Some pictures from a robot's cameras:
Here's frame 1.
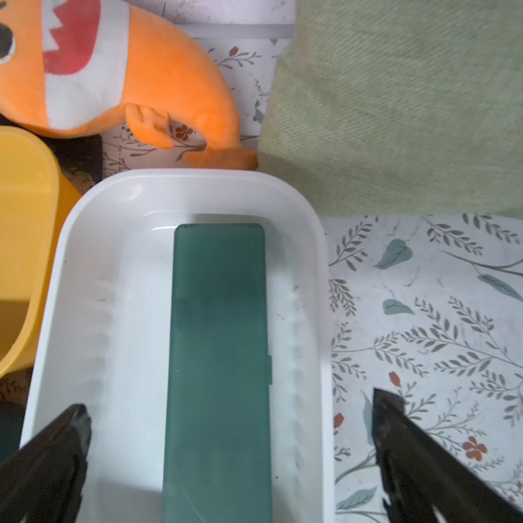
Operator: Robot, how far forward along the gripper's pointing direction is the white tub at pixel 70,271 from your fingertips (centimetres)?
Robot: 10 cm
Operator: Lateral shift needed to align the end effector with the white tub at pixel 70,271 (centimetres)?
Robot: left 11 cm
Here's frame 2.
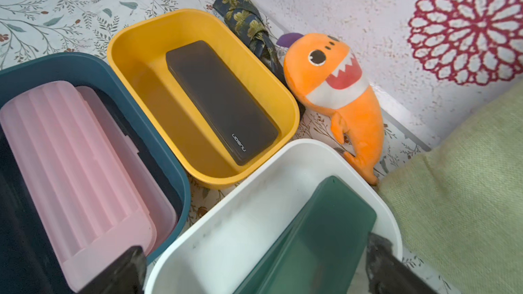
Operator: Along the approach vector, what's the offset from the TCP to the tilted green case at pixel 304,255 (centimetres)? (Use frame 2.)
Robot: 9 cm
